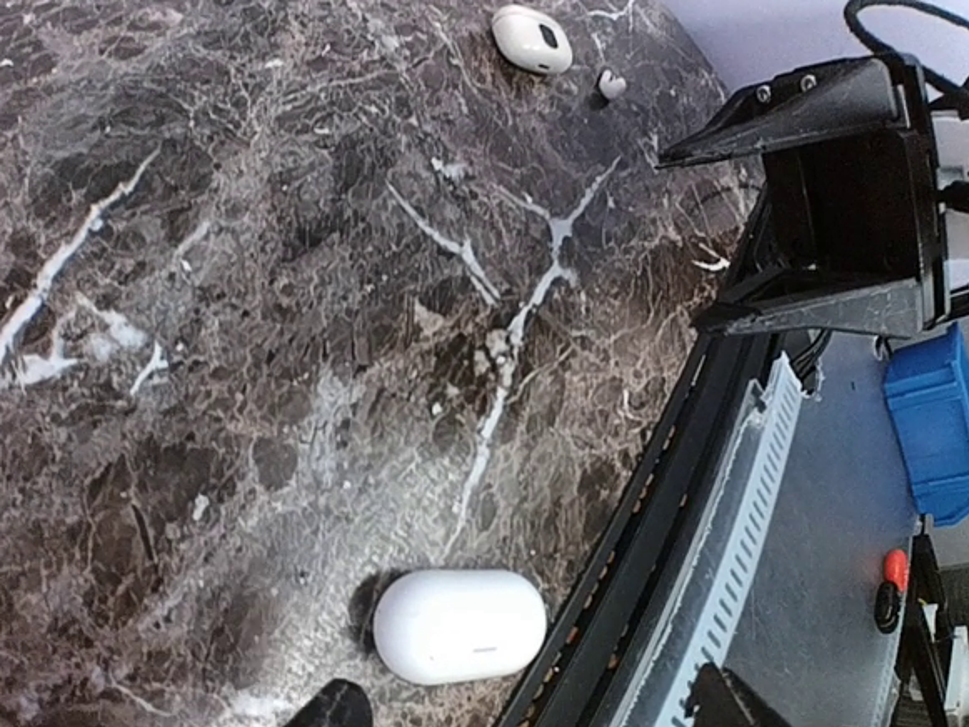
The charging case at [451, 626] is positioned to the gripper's left.
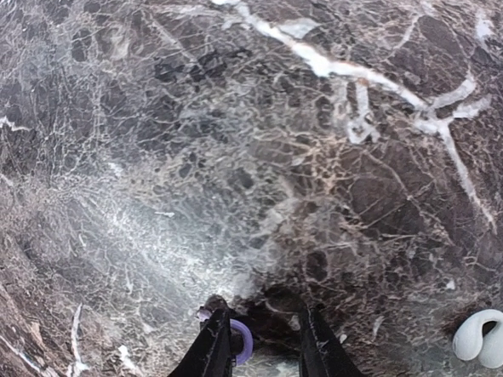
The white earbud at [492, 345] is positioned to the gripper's right.
